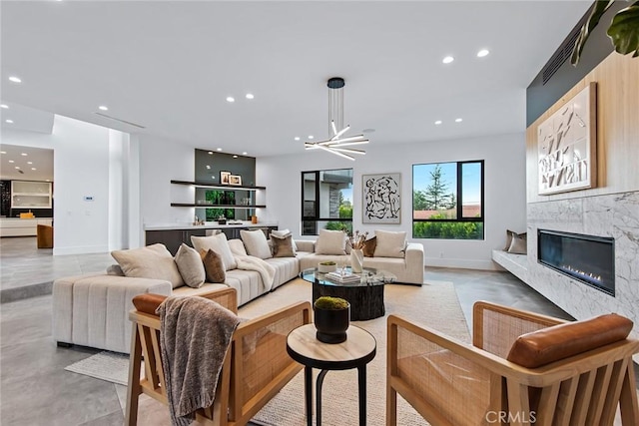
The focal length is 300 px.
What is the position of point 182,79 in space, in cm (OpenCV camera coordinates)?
(-162, -158, 353)

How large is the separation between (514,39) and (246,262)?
3842 mm

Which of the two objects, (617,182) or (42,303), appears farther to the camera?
(42,303)

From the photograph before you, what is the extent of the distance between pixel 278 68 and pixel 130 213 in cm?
456

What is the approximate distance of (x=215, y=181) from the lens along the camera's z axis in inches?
304

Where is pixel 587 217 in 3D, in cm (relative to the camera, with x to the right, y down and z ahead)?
(232, 4, 258)

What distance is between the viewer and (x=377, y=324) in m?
3.17

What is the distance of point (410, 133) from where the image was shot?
235 inches

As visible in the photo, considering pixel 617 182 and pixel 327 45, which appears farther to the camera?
pixel 327 45

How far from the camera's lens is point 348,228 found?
757 centimetres

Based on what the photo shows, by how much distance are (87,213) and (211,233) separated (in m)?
3.23

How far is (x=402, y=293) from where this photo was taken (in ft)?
14.2

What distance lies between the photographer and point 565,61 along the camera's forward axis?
290 cm

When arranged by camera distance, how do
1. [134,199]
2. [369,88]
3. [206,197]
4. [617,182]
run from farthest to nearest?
[206,197]
[134,199]
[369,88]
[617,182]

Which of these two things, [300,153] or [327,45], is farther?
[300,153]

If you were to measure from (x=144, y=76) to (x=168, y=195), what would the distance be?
139 inches

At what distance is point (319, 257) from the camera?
526 cm

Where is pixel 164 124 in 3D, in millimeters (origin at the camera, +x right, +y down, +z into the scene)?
(-2765, -1582, 5316)

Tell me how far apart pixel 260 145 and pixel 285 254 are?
3.12m

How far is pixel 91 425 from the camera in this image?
5.40ft

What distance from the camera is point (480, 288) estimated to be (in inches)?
183

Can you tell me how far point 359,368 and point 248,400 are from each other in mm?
538

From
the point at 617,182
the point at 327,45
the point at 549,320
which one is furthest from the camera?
the point at 327,45
